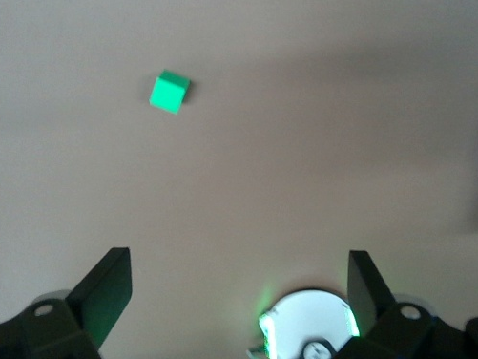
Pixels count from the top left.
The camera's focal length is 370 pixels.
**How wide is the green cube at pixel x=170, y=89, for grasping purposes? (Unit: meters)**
0.035

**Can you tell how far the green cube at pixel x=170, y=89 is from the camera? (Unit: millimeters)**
434

